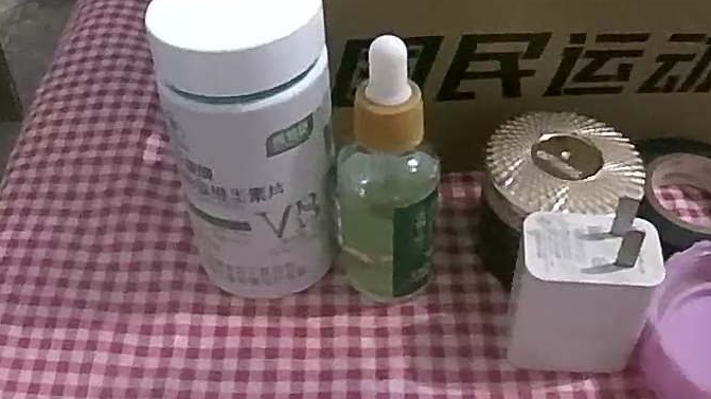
Query: Starting at the white charger and applying the offset to the white bottle at (247, 141) twice, on which side of the white bottle at (247, 141) do you land, right or left?
Result: left
Query: If a horizontal line sweeps up the photo from its bottom edge, which would it touch first, the dropper bottle at (386, 207) or the white bottle at (247, 141)?
Result: the dropper bottle
Query: Would it be a mistake to describe the white charger as being to the right of the white bottle at (247, 141) in this photo?
Result: no
Query: A vertical line starts at the photo's centre and slides sideways. To reach a side edge without ever crossing the open cardboard box at (571, 38), which way should it slide, right or left?
Result: left
